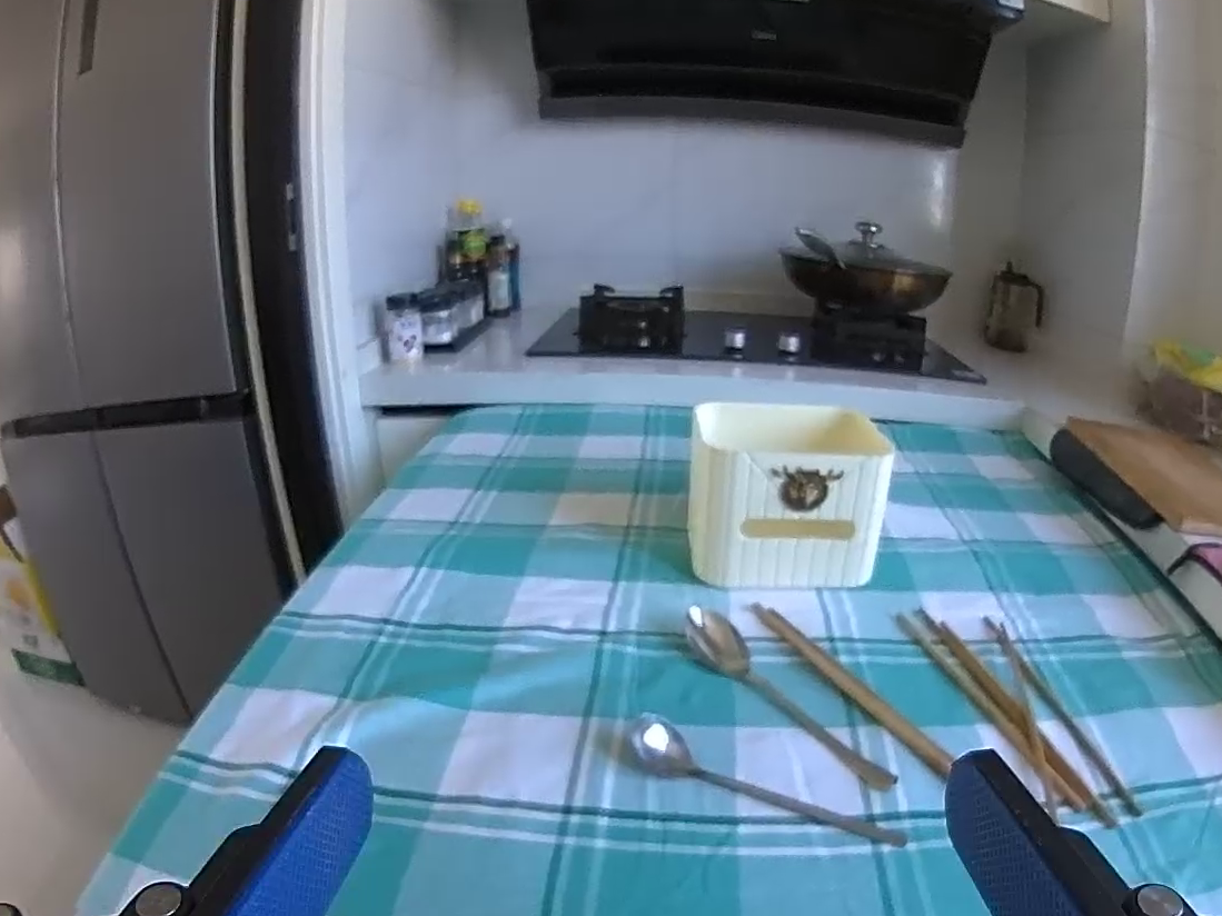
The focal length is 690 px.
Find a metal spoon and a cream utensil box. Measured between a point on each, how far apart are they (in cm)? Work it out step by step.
Metal spoon: pixel (713, 638), depth ~ 49.4 cm
Cream utensil box: pixel (786, 483), depth ~ 53.2 cm
Gap in the image plane ~ 13.2 cm
Depth gap = 53.2 - 49.4 = 3.8 cm
Straight-line distance = sqrt(gap in the image plane**2 + depth gap**2) = sqrt(13.2**2 + 3.8**2) = 13.7 cm
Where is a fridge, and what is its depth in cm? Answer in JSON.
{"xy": [138, 177], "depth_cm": 73.8}
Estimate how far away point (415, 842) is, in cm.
34.7
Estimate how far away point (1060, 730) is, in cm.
42.5
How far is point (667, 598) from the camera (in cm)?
57.0
